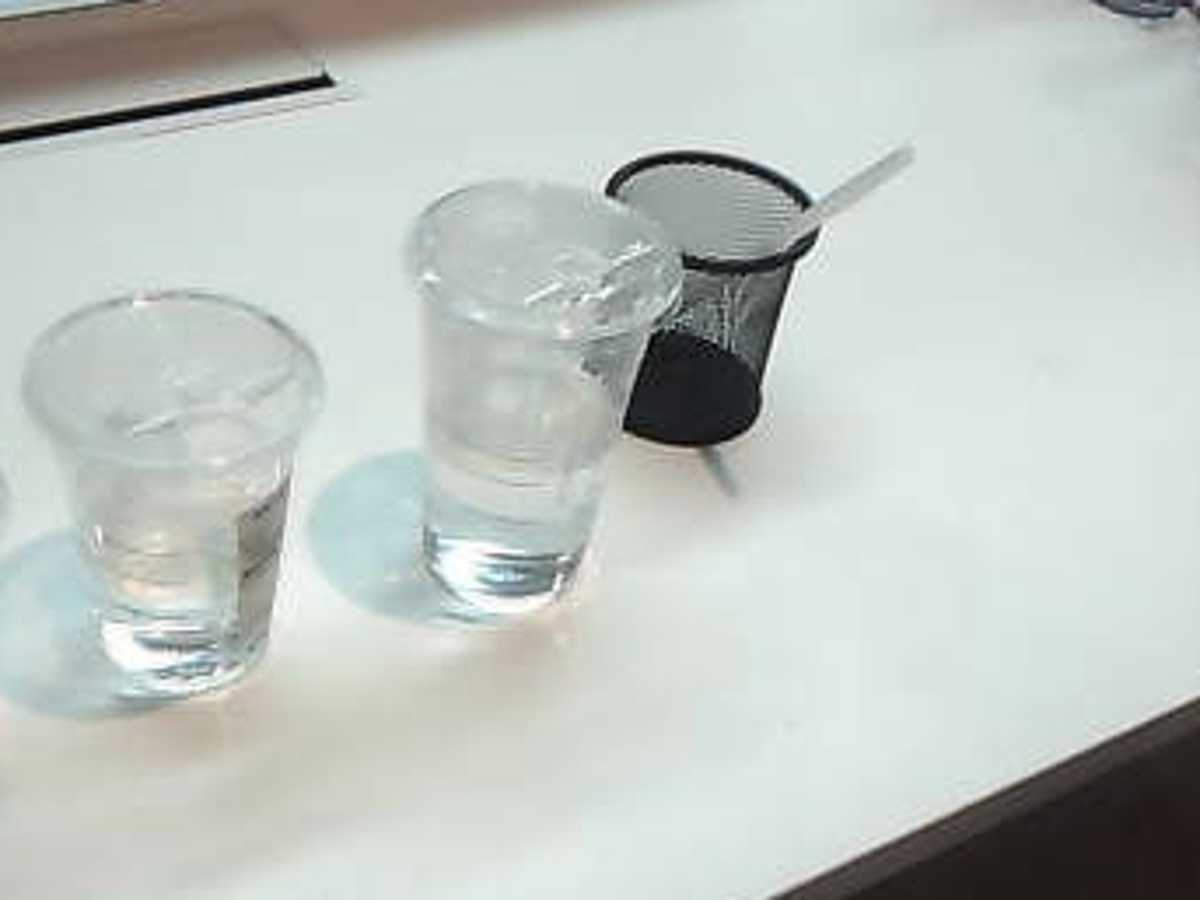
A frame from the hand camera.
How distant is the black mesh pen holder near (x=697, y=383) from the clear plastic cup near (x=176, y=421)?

27.6 centimeters

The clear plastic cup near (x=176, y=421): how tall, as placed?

12.8 centimeters

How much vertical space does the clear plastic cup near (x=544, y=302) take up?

15.0 centimeters

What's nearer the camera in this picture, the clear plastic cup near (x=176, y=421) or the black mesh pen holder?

the clear plastic cup

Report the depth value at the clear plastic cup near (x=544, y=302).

52.8 centimeters

